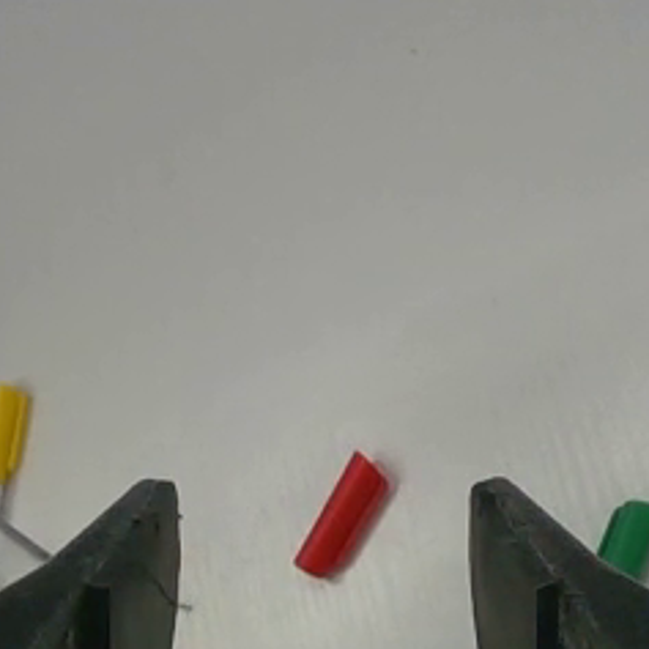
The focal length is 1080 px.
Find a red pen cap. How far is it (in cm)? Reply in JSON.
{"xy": [362, 486], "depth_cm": 34.2}
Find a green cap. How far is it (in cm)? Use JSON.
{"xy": [631, 532], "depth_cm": 29.5}
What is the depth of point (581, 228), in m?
0.345
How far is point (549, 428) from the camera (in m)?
0.328
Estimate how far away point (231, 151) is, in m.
0.433
